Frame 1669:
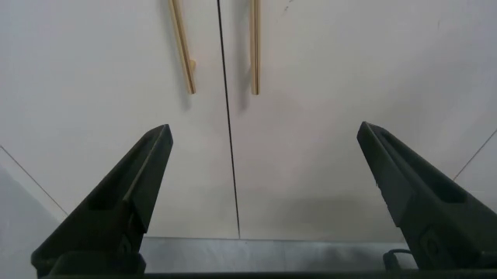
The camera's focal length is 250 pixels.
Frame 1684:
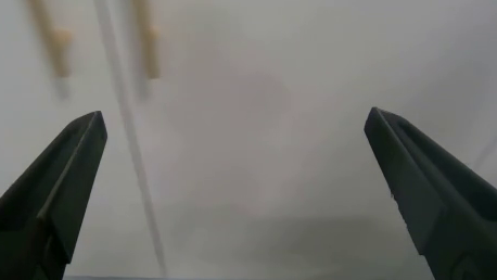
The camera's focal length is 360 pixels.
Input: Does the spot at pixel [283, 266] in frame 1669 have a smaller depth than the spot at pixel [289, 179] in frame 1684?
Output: No.
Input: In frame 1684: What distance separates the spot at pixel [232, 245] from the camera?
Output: Around 553 millimetres.
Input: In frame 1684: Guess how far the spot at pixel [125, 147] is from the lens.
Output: Around 380 millimetres.
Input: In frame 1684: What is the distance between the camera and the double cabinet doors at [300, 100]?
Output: Around 352 millimetres.
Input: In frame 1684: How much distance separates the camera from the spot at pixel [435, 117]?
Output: Around 382 millimetres.
